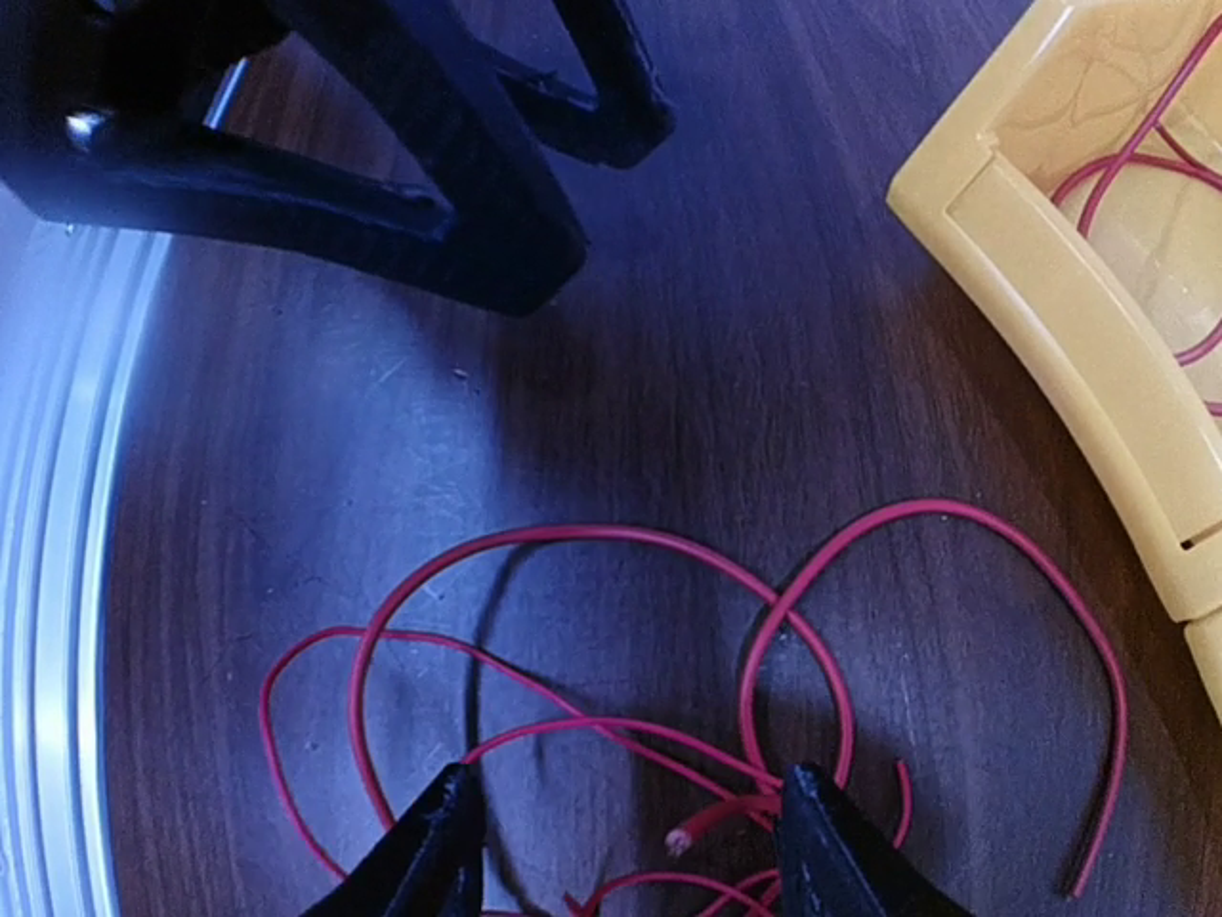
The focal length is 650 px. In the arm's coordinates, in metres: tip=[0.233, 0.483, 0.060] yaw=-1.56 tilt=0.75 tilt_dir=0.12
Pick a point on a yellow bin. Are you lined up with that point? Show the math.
Yellow bin: at (1096, 314)
Where the gripper would land if lowered straight down: (651, 763)
Error right in the image ≈ 0.098 m
Error up in the image ≈ 0.081 m
Image right, in the arm's axes = (cos(yaw), sin(yaw)) = (cos(-1.56), sin(-1.56)) = (0.011, -1.000)
Image up, in the arm's axes = (-sin(yaw), cos(yaw)) = (1.000, 0.011)
Move = error right × image right + error up × image up = 0.098 × (0.011, -1.000) + 0.081 × (1.000, 0.011) = (0.082, -0.097) m
Goal = tip + move = (0.233, 0.483) + (0.082, -0.097) = (0.315, 0.386) m
Length of the move = √(0.082² + (-0.097)²) = 0.127 m
Lined up (within 0.02 m)? 0.127 ≥ 0.02, so no
